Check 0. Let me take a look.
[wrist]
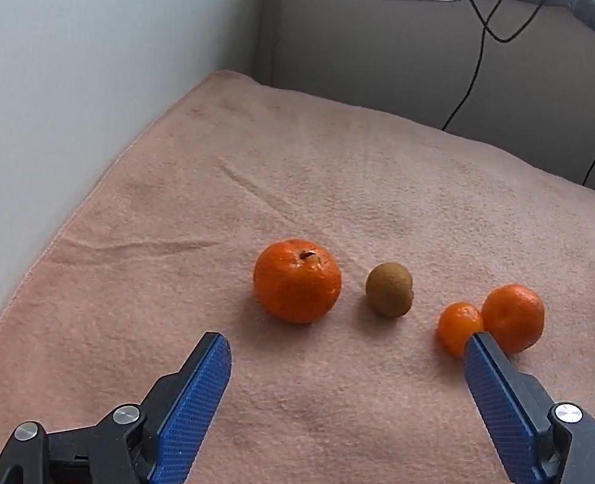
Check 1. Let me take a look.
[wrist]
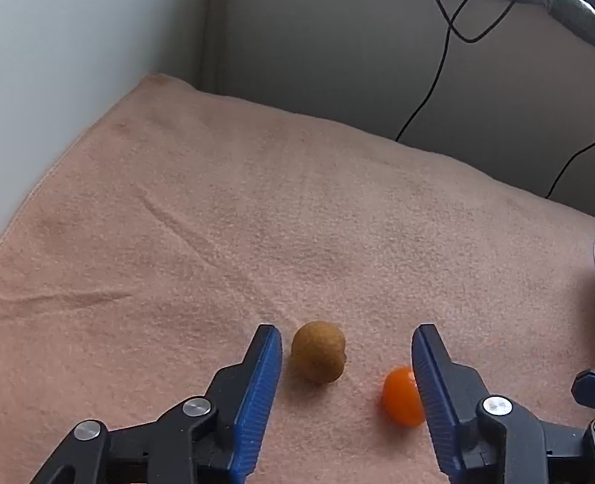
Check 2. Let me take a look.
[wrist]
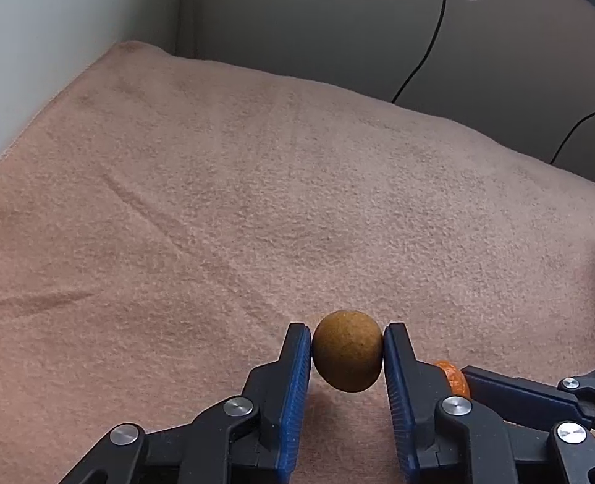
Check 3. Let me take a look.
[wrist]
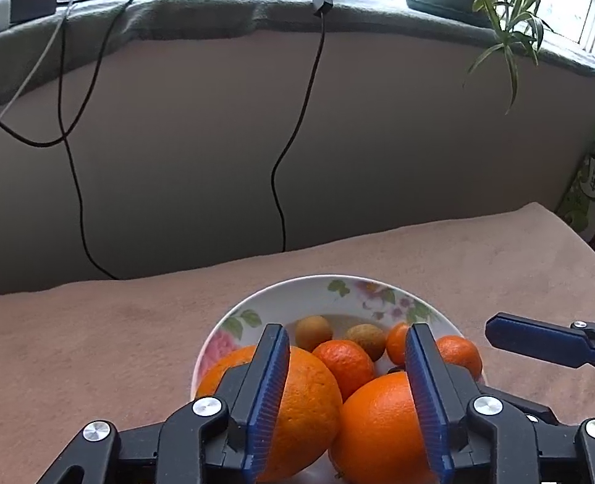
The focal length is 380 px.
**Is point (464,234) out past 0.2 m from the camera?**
yep

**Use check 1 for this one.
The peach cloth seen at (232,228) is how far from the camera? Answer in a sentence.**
The depth is 0.213 m.

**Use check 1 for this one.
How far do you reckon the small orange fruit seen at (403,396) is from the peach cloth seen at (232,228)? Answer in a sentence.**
I get 0.127 m.

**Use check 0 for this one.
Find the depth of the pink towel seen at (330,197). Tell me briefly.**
Roughly 0.241 m.

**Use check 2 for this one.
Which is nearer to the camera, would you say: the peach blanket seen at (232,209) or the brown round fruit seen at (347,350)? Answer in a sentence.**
I'd say the brown round fruit.

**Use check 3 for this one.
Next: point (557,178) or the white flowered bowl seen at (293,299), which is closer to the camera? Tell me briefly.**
Going with the white flowered bowl seen at (293,299).

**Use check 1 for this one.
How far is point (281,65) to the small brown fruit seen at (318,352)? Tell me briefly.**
About 0.359 m, straight-line.

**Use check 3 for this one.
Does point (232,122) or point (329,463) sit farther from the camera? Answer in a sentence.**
Point (232,122) is more distant.

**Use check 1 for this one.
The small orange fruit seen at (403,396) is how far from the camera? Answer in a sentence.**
Its depth is about 0.151 m.

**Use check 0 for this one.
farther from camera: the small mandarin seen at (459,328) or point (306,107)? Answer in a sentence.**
Point (306,107) is the farther one.

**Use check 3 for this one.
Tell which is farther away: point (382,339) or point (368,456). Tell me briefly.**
Probably point (382,339).

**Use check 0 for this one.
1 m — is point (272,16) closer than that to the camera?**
yep

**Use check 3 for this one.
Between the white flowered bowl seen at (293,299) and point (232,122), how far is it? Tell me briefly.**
About 0.212 m, straight-line.

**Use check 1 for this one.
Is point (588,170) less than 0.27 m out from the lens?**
nope

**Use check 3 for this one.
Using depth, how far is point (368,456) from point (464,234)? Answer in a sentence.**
They're about 0.281 m apart.

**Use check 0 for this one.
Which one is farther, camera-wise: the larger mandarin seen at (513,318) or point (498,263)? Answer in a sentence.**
Point (498,263) lies farther out.

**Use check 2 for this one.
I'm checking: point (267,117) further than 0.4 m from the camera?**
nope

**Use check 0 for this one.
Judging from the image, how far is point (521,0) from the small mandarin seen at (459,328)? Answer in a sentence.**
The distance is about 0.394 m.

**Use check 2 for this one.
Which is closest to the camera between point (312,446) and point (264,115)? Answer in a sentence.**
It looks like point (312,446) is nearer.

